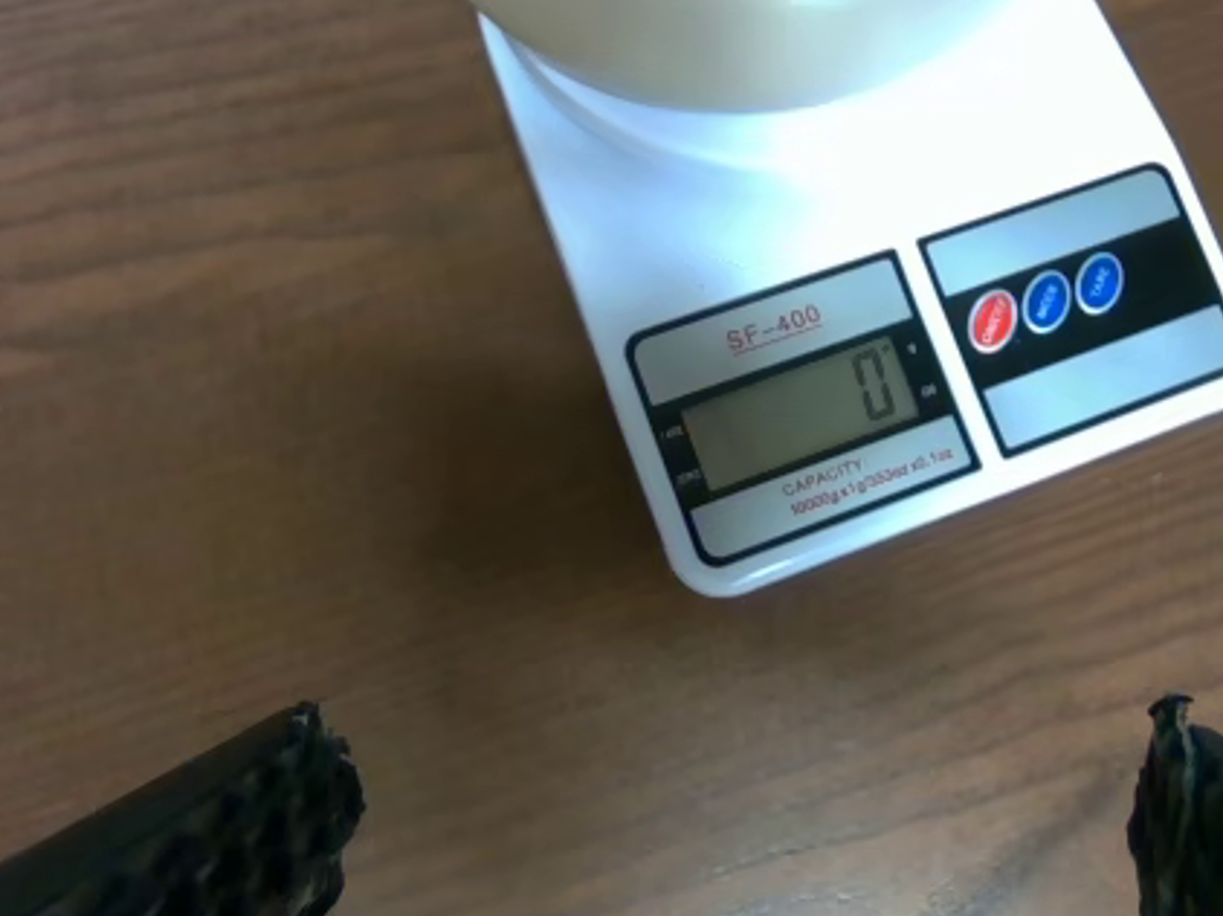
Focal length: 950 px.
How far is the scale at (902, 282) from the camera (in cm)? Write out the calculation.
True span: about 15.1 cm
Opposite edges: (584, 318), (1155, 108)
Apparent span = sqrt((1155 - 584)^2 + (318 - 108)^2) = 608 px
Distance from the camera = focal length * true span / apparent span = 950 * 15.1 / 608 = 23.6 cm
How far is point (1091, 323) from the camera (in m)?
0.22
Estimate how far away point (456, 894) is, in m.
0.20
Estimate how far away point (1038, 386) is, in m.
0.22
